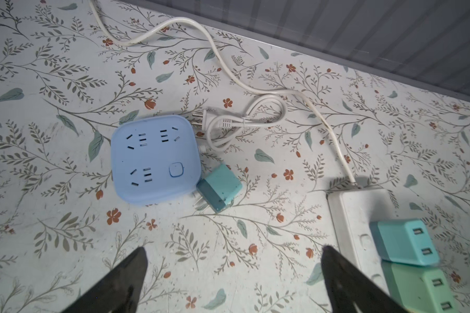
**Question:** Which way do you tap the loose teal plug seen at (218, 186), right or left in this view, to open the gap between it and the green plug seen at (419, 287)?
**Answer:** left

**Question:** To guard the loose teal plug seen at (218, 186) against a sideways collision with the green plug seen at (419, 287), on which side of the loose teal plug seen at (218, 186) should a bumper go, left or right?
**Answer:** right

**Question:** From the camera's view, the blue square socket cube seen at (154, 160) is on which side of the blue plug seen at (404, 241): left or right?
**Answer:** left

**Question:** An instruction says 'move ___ from the blue square socket cube seen at (154, 160) to reach the blue plug seen at (404, 241)' in the camera's view. Which word would make it wrong, left or right?
**Answer:** left

